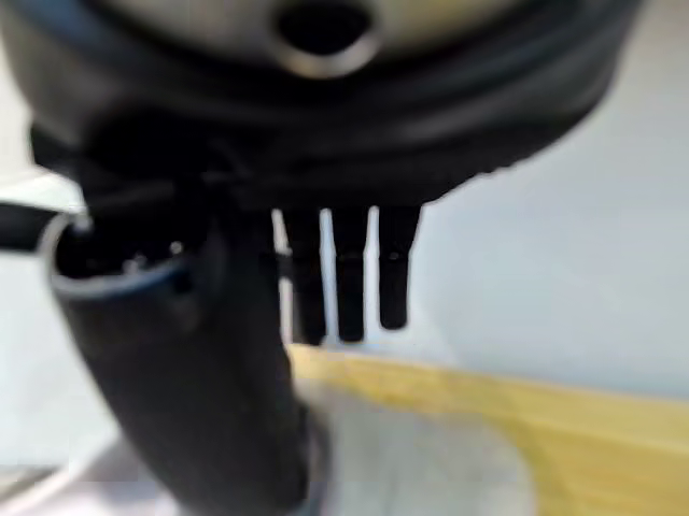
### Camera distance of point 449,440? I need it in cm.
Approximately 14.0 cm.

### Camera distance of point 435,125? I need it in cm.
Approximately 4.8 cm.

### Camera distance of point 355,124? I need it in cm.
Approximately 4.8 cm.

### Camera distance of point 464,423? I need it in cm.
Approximately 15.0 cm.

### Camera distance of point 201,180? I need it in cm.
Approximately 5.6 cm.

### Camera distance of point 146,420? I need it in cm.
Approximately 6.5 cm.

